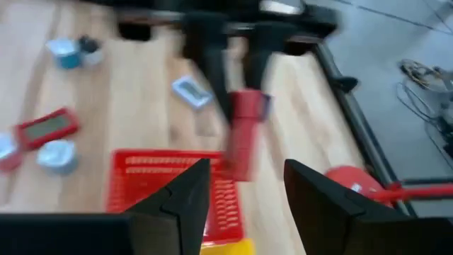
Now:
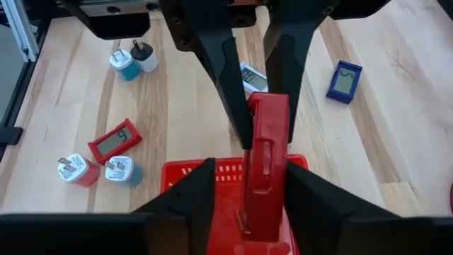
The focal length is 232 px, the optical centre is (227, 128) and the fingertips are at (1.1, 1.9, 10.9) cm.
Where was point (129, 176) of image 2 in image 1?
[69, 161]
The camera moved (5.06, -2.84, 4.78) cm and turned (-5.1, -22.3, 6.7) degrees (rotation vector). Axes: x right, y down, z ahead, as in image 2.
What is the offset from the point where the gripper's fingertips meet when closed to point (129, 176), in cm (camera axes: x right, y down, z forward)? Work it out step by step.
In image 1: (69, 161)
Lens distortion: small
Corrected for the turn = (69, 161) rotated by (5.1, 22.3, -6.7) degrees = (181, 147)
Disparity in x = 181 − 129 = 52 px
Pixels from centre = 181 − 227 = -46 px
Depth = (focal length × move right − pixels from centre × move ahead) ÷ disparity = (232 × 5.06 − (-46) × 4.78) ÷ 52 = (1173.92 − (-219.88)) ÷ 52 = 1393.8 ÷ 52 = 26.8 cm
Right of the camera = (x − centre x) × depth ÷ focal length = (129 − 227) × 26.8 ÷ 232 = -11.3 cm
Down from the camera = (y − centre y) × depth ÷ focal length = (176 − 128) × 26.8 ÷ 232 = 5.5 cm
Offset = (right, down, depth) − fingertips = (-11.3, 5.5, 26.8) − (1.1, 1.9, 10.9) = (-12.4, 3.6, 15.9) cm
If I closed now, would that point be between the fingertips? no
